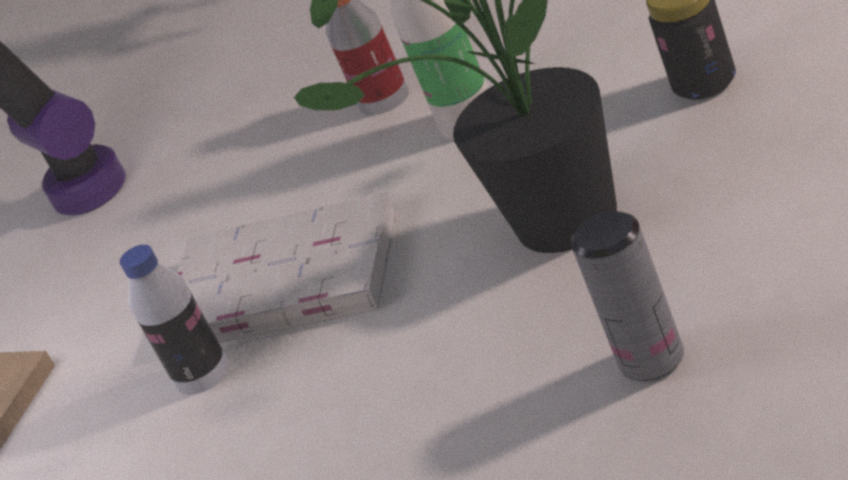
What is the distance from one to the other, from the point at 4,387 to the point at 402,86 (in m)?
0.50

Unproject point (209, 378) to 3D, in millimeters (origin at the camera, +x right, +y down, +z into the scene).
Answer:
(-187, 121, 1632)

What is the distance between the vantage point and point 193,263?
1.76 metres

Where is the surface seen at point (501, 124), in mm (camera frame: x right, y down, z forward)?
(66, -98, 1582)

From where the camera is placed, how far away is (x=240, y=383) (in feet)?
5.34

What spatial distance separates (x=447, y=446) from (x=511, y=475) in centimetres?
7.2

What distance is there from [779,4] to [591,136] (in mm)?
350

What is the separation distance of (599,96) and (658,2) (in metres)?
0.16

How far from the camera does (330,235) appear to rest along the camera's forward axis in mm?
1715

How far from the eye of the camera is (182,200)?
1906 millimetres

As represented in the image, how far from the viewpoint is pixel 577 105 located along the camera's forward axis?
5.131 ft

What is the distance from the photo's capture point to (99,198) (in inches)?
76.60

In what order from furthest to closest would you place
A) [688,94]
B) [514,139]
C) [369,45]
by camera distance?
[369,45]
[688,94]
[514,139]

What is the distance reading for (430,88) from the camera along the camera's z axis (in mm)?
1783

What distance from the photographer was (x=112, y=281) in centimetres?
183.2

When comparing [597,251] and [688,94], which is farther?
[688,94]

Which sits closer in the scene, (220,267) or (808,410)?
(808,410)
